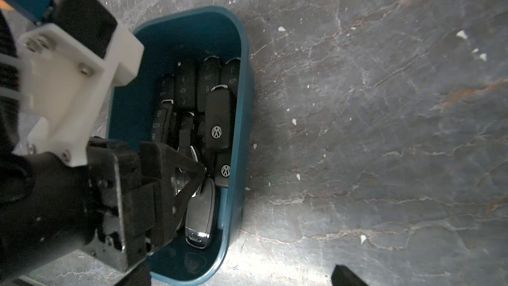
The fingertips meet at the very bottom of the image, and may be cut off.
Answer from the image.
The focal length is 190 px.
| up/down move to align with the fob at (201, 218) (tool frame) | down by 0.06 m |
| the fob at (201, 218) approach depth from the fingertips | 0.11 m |
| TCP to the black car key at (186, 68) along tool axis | 0.20 m |
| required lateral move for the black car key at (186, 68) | left |
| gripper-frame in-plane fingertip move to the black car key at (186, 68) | left by 0.08 m / up by 0.08 m |
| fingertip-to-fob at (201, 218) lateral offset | left by 0.05 m |
